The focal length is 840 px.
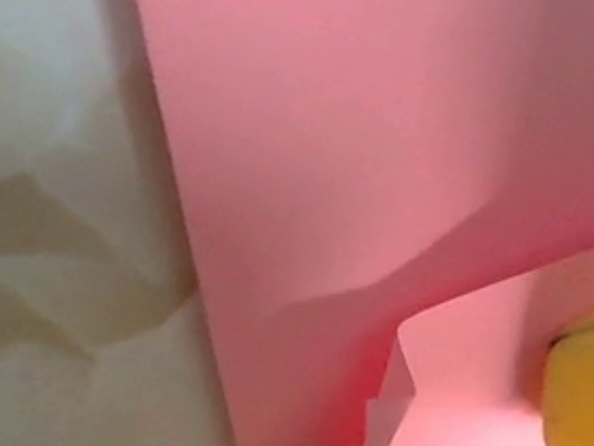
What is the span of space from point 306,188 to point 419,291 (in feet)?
0.072

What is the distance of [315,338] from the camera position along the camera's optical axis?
99 millimetres

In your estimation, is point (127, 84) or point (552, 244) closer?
point (127, 84)

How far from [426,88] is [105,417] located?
0.053 metres

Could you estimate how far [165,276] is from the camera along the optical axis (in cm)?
9.0

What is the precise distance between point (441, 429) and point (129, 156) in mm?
52

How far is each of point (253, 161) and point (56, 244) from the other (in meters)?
0.022

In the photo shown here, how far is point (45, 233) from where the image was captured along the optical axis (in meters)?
0.082

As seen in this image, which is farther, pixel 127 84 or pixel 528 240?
pixel 528 240

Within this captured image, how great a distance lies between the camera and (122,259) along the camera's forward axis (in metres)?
0.087

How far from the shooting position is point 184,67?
86mm

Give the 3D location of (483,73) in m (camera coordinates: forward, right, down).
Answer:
(0.106, 0.024, -0.019)

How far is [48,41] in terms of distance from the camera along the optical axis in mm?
79

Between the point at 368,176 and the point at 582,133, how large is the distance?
0.124 ft

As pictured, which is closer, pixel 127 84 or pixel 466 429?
pixel 127 84

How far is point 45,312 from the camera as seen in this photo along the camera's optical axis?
0.274ft

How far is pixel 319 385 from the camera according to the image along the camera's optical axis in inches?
3.93

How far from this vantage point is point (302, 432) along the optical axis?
100 millimetres

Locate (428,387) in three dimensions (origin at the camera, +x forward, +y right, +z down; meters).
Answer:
(0.104, 0.016, 0.020)

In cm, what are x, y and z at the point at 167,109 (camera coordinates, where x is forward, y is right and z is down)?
(8.6, -1.3, -1.2)

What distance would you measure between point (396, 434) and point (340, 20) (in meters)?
0.050
